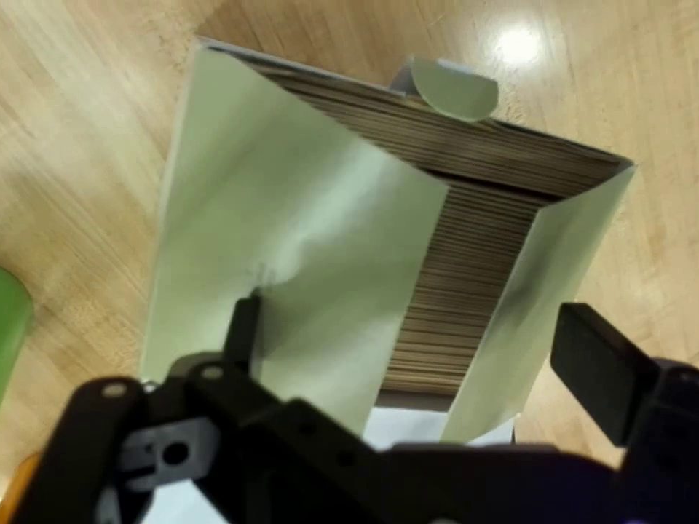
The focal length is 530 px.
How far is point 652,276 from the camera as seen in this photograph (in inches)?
17.31

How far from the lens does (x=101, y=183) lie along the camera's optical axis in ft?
0.973

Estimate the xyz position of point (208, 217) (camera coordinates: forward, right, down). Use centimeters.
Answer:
(16.0, -4.3, -1.3)

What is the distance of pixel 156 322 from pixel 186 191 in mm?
47

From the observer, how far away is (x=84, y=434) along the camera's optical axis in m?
0.090

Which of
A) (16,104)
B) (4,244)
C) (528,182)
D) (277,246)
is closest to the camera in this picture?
(277,246)

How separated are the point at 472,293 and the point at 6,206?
255mm

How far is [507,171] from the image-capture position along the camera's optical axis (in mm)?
192

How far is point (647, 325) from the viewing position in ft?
1.517

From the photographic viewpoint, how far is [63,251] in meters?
0.305

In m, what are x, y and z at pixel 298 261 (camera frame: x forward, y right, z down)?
(0.159, -0.015, 0.000)

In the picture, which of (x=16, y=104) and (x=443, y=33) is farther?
(x=443, y=33)

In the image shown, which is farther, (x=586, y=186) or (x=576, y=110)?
(x=576, y=110)

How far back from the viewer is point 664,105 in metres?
0.377

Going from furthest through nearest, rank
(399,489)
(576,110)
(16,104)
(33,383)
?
(576,110) > (33,383) > (16,104) > (399,489)

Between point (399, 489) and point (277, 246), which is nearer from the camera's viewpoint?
point (399, 489)

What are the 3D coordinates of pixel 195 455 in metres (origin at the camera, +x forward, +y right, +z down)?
(0.111, -0.033, 0.041)

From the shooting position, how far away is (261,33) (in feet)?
0.945

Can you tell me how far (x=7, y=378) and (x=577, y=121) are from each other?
0.372m

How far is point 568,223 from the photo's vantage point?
0.164 m

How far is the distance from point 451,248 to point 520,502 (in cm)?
12.2

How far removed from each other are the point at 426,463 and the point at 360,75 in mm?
263

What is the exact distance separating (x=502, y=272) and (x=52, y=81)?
0.796 ft
